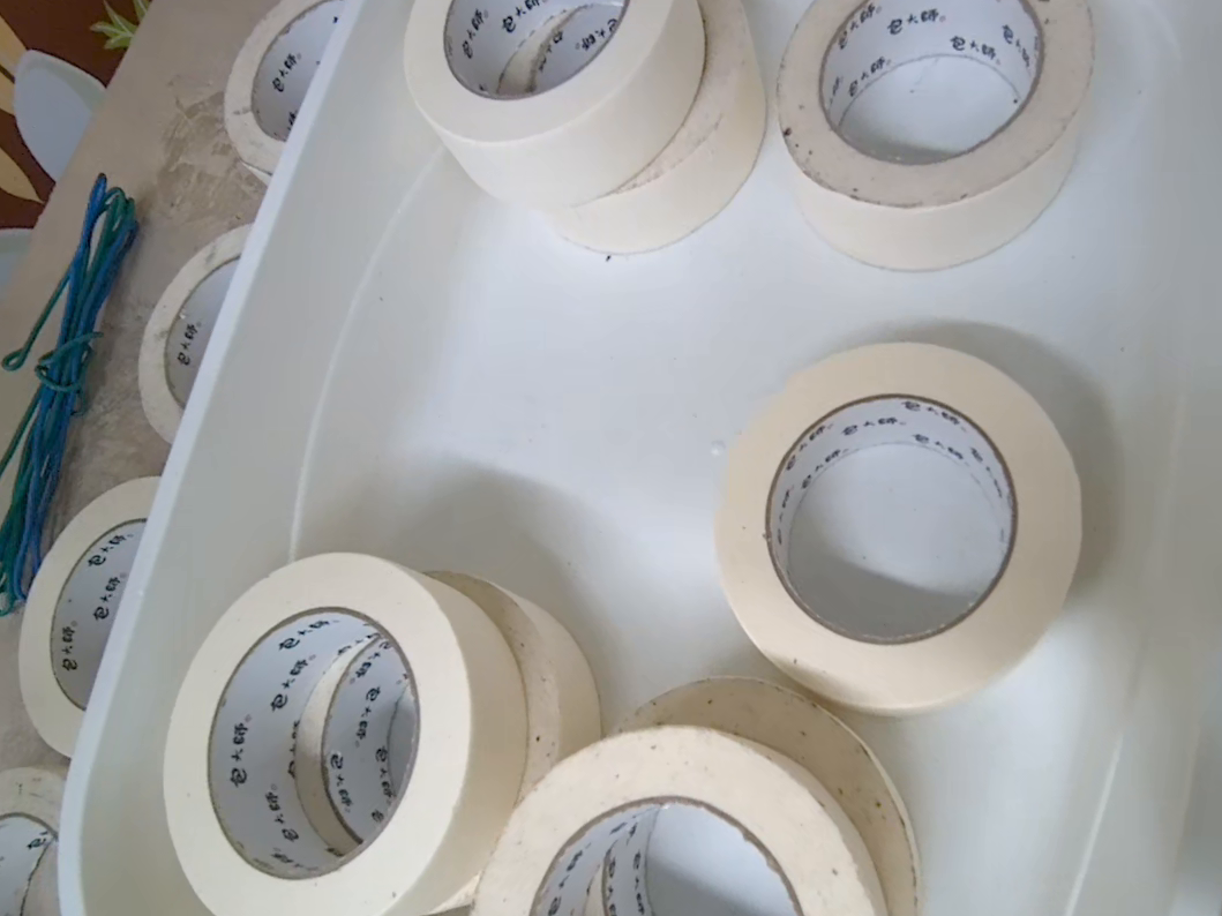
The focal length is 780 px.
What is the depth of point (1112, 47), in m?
0.302
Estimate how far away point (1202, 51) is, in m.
0.260
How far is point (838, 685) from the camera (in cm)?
24.7
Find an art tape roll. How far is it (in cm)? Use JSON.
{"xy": [914, 205], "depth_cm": 27.8}
